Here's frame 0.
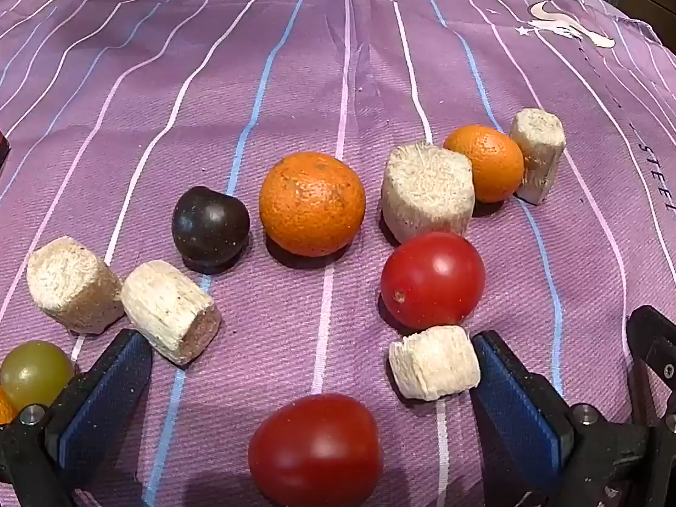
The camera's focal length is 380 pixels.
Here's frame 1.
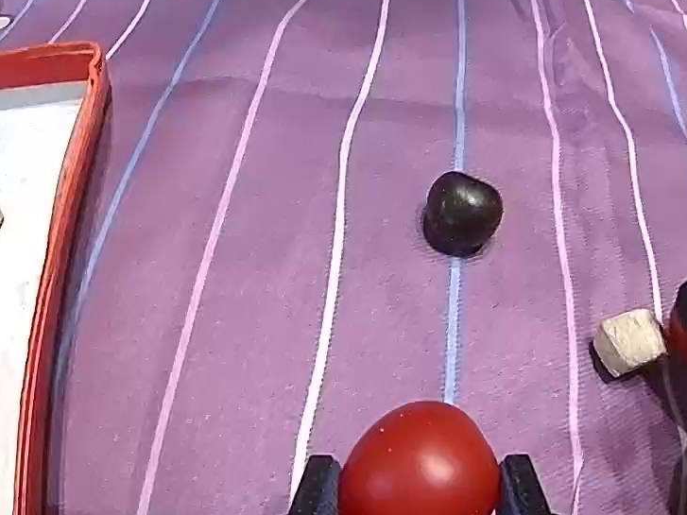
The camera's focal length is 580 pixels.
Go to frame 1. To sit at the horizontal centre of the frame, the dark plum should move left.
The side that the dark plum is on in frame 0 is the left.
